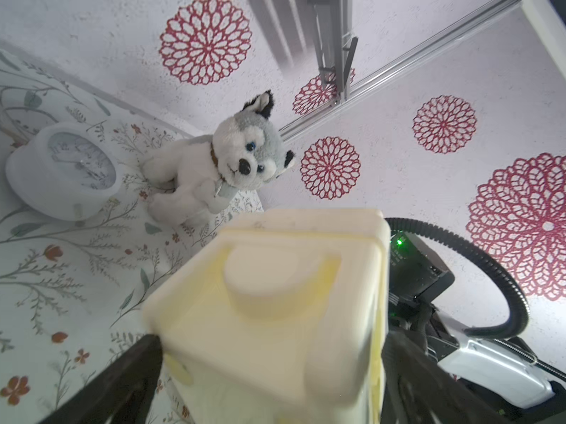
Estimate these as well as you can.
Input: Distance from camera: which is greater, the point at column 403, row 127 or the point at column 547, row 390?
Output: The point at column 403, row 127
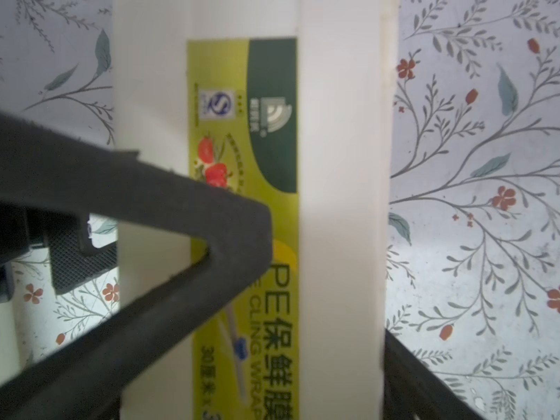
Input: Distance from camera: which is greater, the point at column 337, row 92 or the point at column 96, row 27?
Output: The point at column 96, row 27
